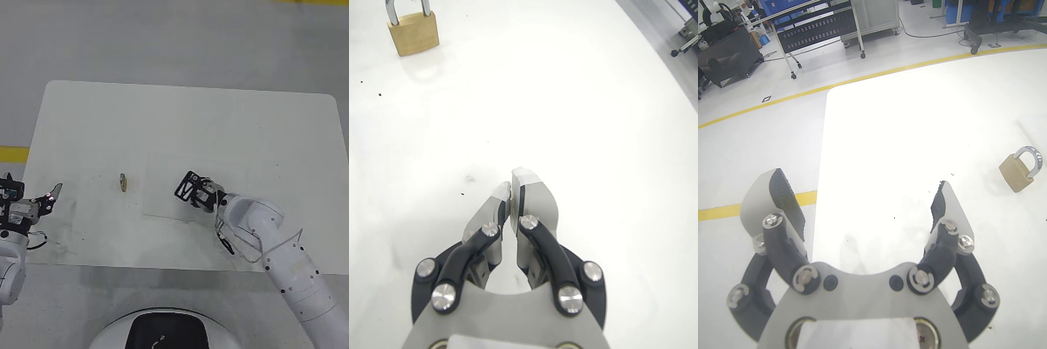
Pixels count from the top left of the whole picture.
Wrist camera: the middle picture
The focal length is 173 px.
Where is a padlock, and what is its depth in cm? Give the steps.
Pixel: (413, 32)
Edges: (388, 29), (436, 22)
Apparent size = sqrt((436 - 388)^2 + (29 - 22)^2) = 49 px
Physical size: about 4.4 cm
Depth = focal length * physical size / apparent size = 173 * 4.4 / 49 = 15.5 cm
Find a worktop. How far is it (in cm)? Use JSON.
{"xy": [592, 108], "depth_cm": 19.6}
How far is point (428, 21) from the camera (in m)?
0.15
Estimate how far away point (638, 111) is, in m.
0.21
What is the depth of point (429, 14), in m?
0.15
